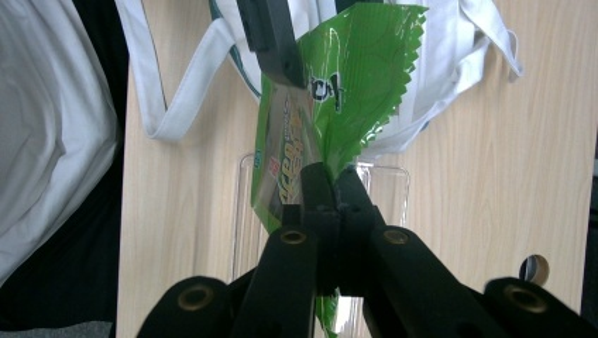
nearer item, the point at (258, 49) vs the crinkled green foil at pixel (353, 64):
the crinkled green foil at pixel (353, 64)
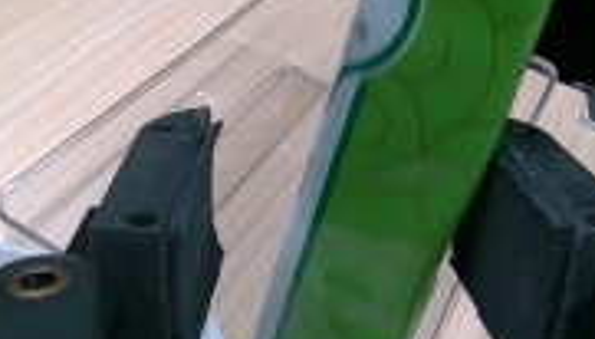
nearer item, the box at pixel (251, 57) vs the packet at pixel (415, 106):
the packet
